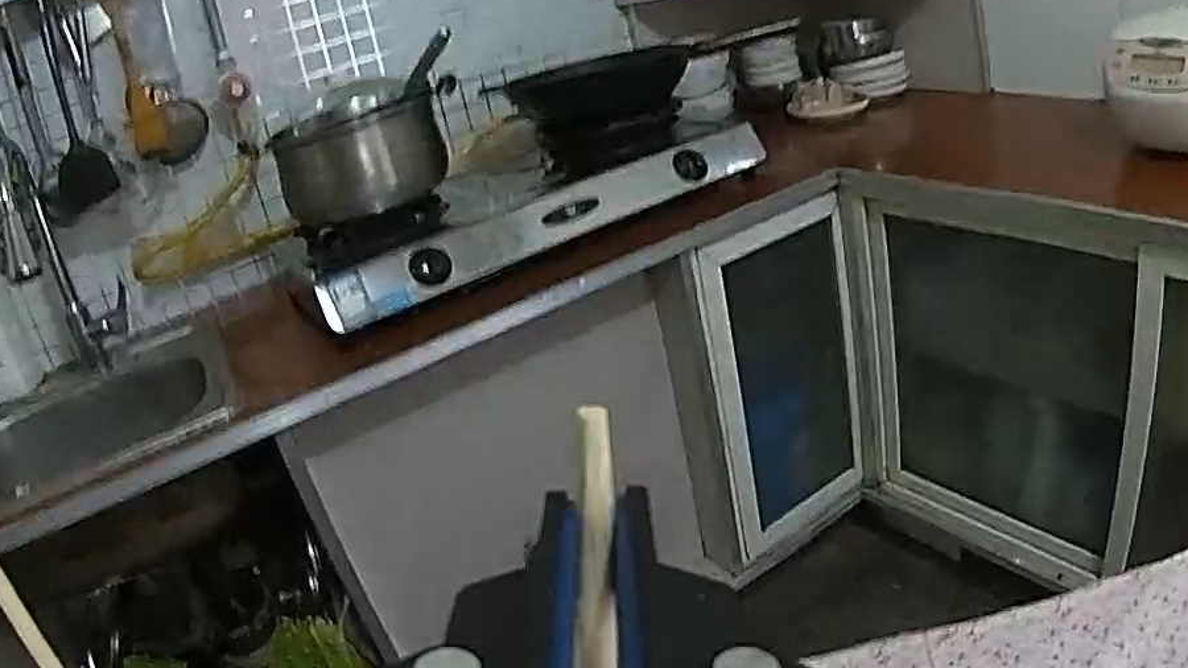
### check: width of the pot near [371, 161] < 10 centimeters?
No.

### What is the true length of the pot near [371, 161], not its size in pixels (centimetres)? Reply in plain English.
My estimate is 23.8 centimeters.

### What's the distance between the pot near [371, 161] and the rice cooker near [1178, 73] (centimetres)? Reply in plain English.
My estimate is 111.1 centimeters.

